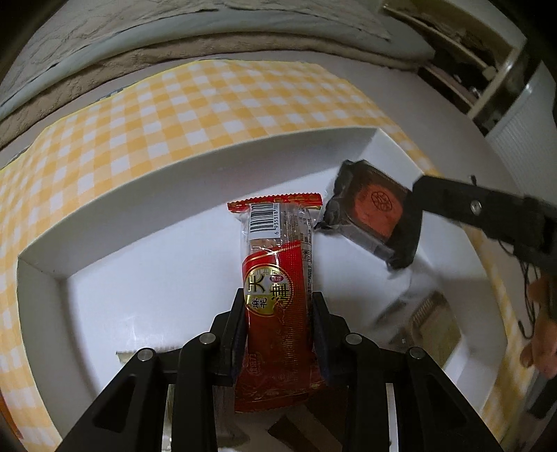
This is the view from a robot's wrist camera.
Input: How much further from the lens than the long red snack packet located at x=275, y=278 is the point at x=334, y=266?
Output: 1.9 inches
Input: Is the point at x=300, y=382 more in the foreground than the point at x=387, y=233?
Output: Yes
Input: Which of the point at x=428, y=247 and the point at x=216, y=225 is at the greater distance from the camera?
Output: The point at x=428, y=247
